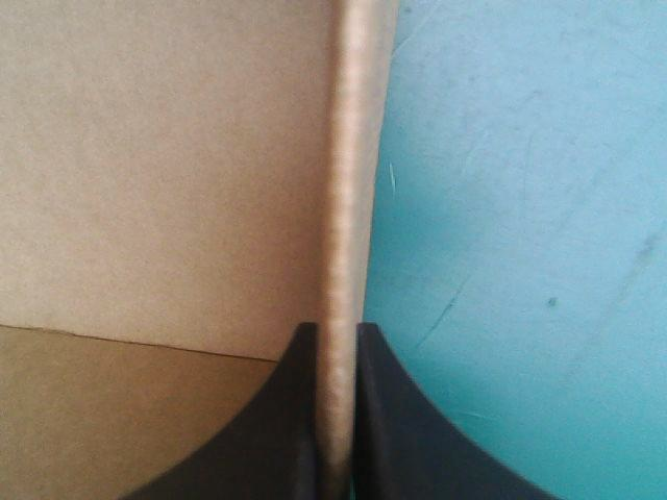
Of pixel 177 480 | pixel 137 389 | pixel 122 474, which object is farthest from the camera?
pixel 137 389

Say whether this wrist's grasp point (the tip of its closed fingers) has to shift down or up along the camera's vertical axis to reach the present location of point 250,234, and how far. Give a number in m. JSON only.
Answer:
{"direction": "up", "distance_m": 0.029}

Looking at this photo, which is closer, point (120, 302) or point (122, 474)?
point (122, 474)

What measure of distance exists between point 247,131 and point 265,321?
2.82 inches

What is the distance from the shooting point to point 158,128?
0.18m

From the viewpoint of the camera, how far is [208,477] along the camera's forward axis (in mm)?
63

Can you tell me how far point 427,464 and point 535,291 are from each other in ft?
0.46

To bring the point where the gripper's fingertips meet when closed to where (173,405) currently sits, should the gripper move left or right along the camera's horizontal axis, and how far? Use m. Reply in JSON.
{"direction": "left", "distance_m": 0.056}

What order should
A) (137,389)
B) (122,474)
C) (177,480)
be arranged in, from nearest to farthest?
(177,480) → (122,474) → (137,389)

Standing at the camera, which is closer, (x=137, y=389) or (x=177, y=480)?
(x=177, y=480)

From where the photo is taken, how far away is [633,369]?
19.6 cm

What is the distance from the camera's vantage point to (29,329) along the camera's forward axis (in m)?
0.21

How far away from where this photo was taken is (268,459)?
67 mm

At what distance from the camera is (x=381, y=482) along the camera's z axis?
6.3cm

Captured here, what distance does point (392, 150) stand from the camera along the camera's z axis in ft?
0.60

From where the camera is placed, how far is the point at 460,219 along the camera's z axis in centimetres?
18.7

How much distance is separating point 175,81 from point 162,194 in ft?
0.13

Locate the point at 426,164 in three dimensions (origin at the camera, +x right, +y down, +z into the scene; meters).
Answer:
(0.034, -0.022, 0.183)

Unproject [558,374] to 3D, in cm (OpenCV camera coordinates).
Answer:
(8.6, 5.7, 19.8)

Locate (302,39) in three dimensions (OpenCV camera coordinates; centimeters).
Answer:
(-1.0, -6.0, 16.7)

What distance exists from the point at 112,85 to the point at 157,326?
92 millimetres

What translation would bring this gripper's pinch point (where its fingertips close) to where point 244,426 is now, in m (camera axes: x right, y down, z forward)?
(-0.014, -0.002, -0.046)

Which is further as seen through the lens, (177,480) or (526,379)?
(526,379)

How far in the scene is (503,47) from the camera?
0.17m

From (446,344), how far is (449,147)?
0.07 m

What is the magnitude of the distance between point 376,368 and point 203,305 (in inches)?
4.66

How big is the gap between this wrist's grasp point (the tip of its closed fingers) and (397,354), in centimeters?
8.3
